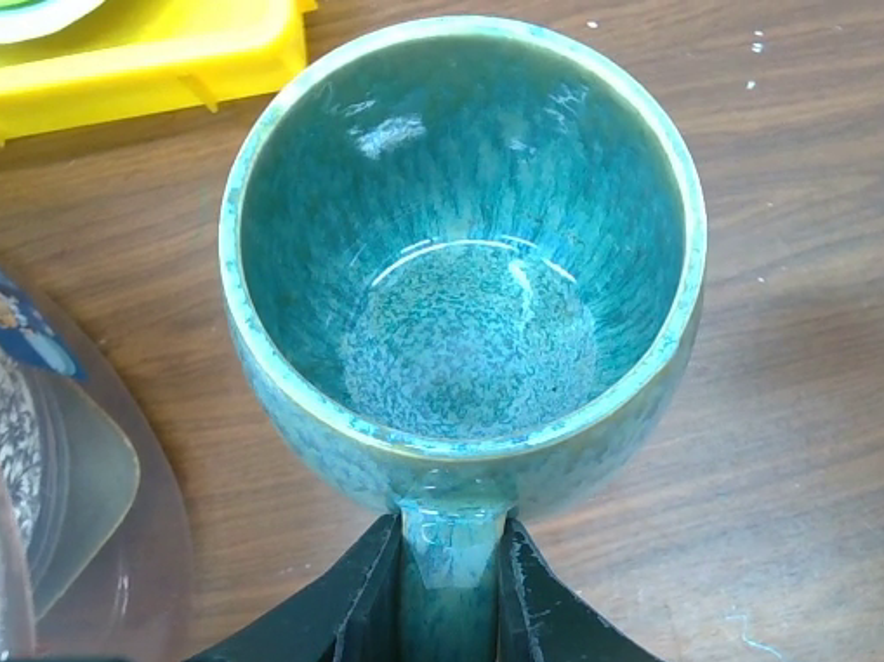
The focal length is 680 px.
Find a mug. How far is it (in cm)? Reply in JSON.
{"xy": [464, 216], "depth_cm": 17.2}
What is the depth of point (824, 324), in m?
0.325
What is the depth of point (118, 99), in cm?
34.0
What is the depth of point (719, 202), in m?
0.332
